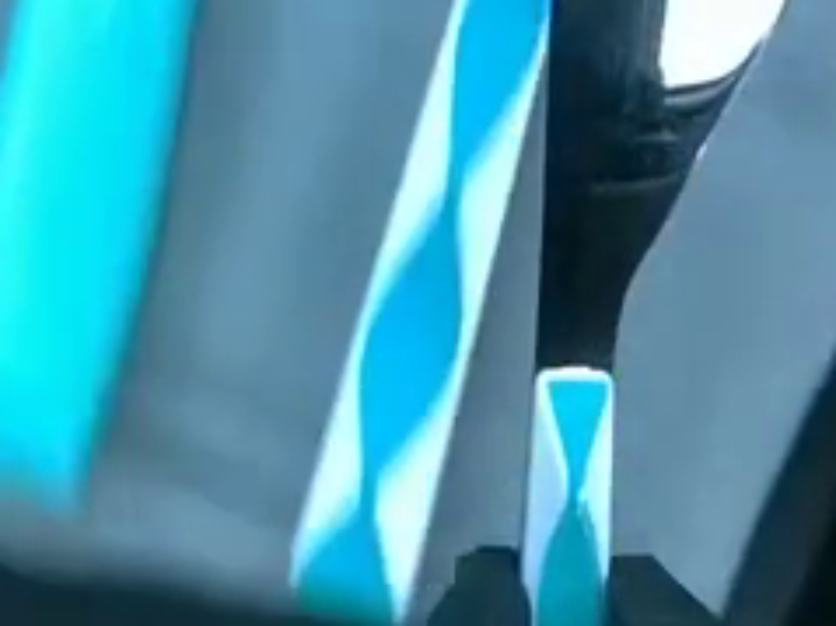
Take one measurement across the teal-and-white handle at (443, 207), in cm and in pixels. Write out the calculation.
True span ≈ 1.2 cm
Opposite edges: (395, 195), (500, 221)
Apparent span = √((500 − 395)² + (221 − 195)²) = 108 px
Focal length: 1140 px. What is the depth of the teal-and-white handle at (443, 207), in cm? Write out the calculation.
Distance from the camera = focal length × true span / apparent span = 1140 × 1.2 / 108 = 12.7 cm
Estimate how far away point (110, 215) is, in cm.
12.8
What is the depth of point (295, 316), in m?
0.13
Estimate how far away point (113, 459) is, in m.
0.14
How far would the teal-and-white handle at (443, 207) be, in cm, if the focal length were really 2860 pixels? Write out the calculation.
Distance from the camera = focal length × true span / apparent span = 2860 × 1.2 / 108 = 31.8 cm
